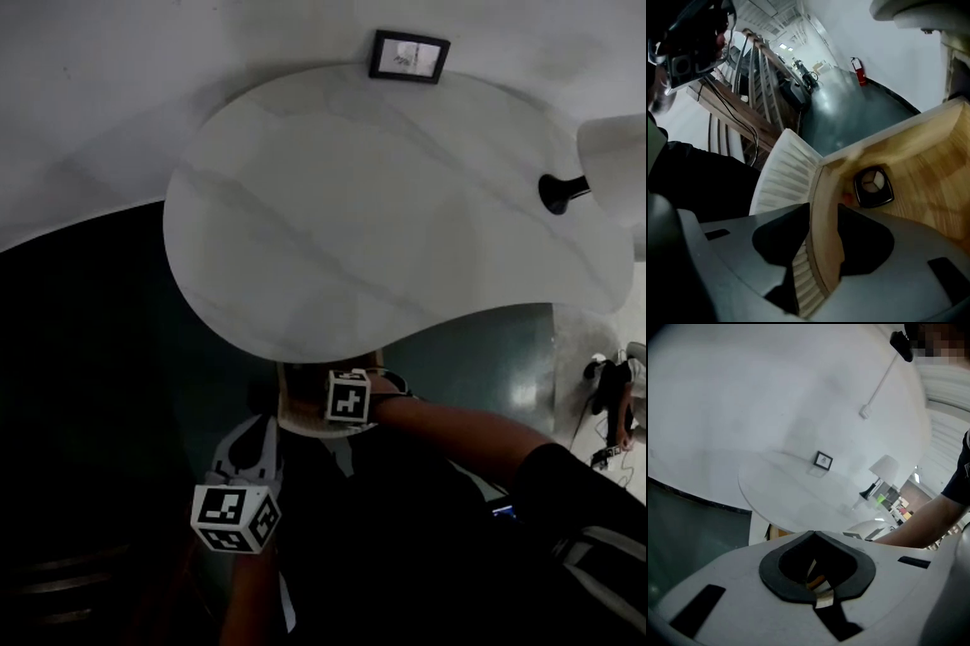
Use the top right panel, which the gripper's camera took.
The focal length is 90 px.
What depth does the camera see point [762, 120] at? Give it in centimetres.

Around 72.9cm

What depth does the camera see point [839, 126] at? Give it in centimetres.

Around 106.1cm

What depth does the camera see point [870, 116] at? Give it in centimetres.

Around 83.0cm

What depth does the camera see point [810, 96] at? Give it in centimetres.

Around 213.9cm

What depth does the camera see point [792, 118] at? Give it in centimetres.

Around 143.6cm

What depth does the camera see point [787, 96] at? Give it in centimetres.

Around 149.5cm

